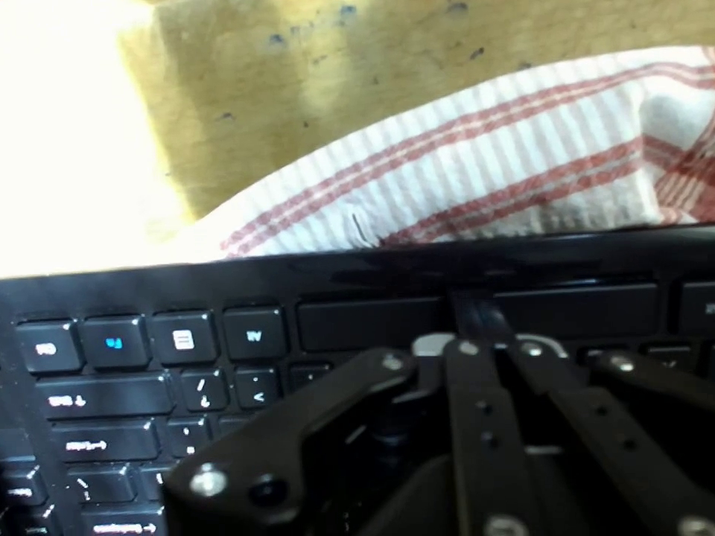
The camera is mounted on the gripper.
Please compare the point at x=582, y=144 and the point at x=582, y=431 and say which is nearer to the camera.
The closer one is the point at x=582, y=431.

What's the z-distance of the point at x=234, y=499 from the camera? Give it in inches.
I'd say 3.3 inches.

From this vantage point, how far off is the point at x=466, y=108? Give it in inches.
The camera is 6.7 inches from the point at x=466, y=108.

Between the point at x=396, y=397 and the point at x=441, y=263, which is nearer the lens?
The point at x=396, y=397, by the look of it.

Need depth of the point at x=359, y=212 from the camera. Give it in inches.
Estimated at 7.0 inches.

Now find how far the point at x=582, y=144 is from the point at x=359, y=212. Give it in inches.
~2.8 inches

